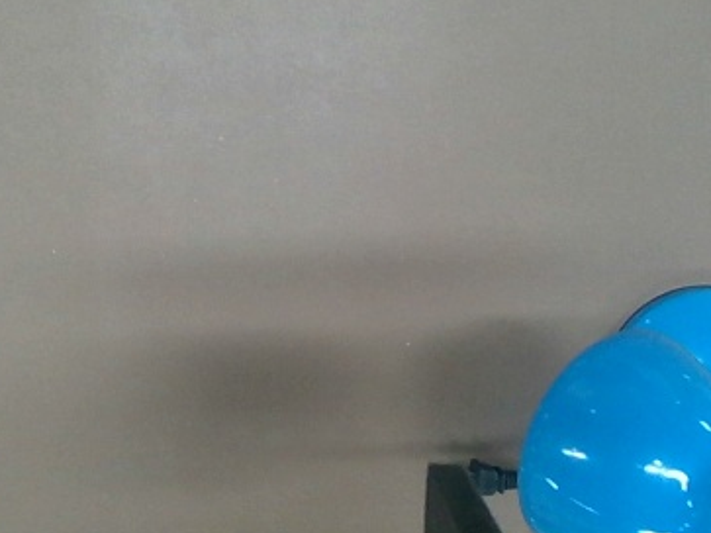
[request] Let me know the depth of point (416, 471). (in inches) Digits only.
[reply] 23.2
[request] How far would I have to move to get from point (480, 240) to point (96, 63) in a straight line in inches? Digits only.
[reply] 11.9
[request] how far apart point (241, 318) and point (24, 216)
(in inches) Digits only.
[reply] 6.9
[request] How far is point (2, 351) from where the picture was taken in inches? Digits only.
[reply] 21.4
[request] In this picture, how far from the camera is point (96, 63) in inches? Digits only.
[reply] 20.1
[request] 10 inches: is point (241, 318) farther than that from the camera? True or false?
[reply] true
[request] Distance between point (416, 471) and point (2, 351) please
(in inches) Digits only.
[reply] 12.6
